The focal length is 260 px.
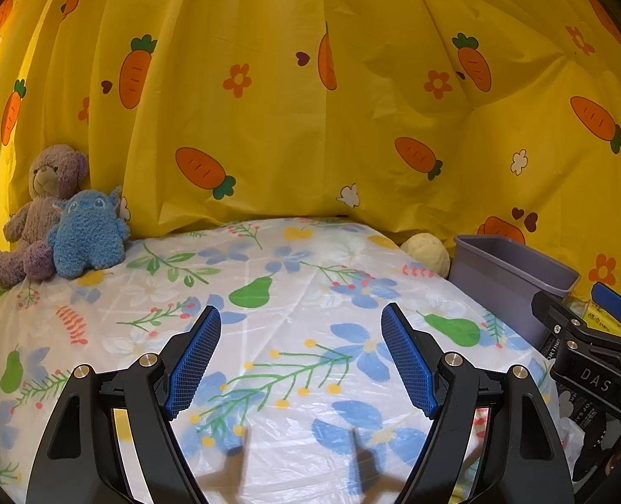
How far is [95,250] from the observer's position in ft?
1.201

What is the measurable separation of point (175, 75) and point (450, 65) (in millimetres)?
667

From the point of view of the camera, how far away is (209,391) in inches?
7.93

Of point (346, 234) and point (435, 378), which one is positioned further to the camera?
point (346, 234)

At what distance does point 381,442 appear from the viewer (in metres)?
0.163

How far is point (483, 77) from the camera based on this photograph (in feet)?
1.393

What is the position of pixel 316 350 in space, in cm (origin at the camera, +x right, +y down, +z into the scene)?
(0.7, 10.8, 26.8)

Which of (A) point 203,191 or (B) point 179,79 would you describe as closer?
(B) point 179,79

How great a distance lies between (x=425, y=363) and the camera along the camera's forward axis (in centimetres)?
7.5

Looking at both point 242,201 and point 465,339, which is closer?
point 465,339

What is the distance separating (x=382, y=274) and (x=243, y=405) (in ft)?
1.008

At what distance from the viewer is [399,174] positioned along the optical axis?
25.39 inches

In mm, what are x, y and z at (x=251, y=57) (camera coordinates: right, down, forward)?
(-123, -415, 420)

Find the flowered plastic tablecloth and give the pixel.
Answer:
[296, 295]

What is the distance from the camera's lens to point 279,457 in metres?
0.150

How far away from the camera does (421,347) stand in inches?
3.26

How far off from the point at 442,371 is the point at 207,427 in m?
0.192

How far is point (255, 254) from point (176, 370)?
1.356ft
